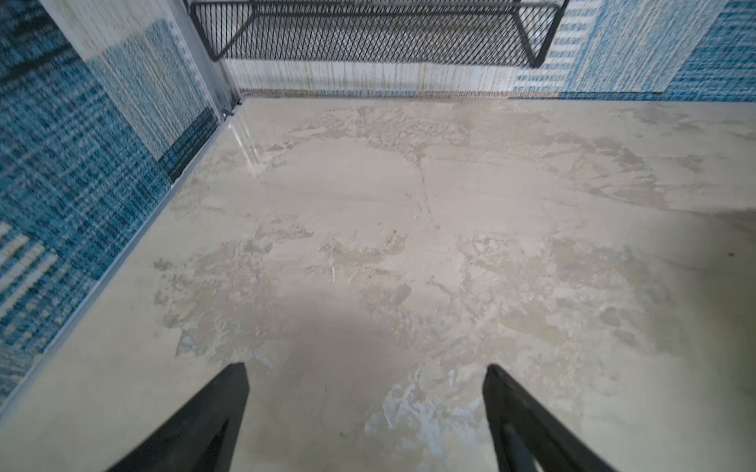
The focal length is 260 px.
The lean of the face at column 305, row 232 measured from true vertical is 90 degrees.
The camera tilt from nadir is 37 degrees.
